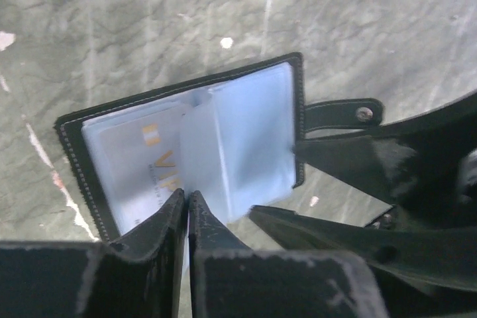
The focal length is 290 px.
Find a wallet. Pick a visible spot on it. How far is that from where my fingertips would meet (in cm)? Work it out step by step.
Where the fingertips would meet: pixel (188, 194), depth ≈ 14.9 cm
Wallet: pixel (201, 135), depth ≈ 17.5 cm
Forward = object depth − fingertip depth = 17.5 − 14.9 = 2.6 cm
Right of the fingertips ≈ 0.7 cm
Down from the fingertips ≈ -3.3 cm
Total distance = √(forward² + right² + down²) = √(2.6² + 0.7² + (-3.3)²) = 4.3 cm
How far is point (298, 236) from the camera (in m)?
0.145
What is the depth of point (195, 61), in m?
0.164
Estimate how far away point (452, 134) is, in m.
0.139
